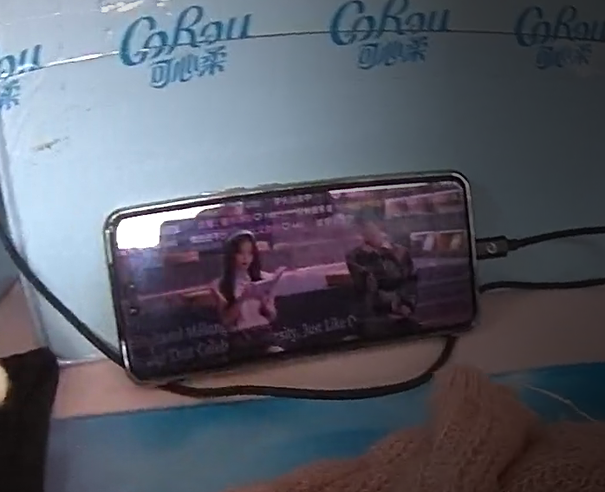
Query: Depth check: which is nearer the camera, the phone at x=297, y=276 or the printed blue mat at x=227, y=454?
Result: the printed blue mat
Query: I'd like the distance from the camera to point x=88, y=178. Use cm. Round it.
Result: 26cm
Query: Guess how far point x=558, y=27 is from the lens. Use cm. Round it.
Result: 28cm
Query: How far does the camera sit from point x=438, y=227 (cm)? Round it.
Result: 28cm
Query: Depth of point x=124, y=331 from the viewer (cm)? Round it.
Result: 27cm
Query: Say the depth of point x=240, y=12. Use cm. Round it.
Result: 26cm
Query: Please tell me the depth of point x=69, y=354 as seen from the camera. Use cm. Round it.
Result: 29cm
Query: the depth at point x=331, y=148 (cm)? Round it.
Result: 28cm
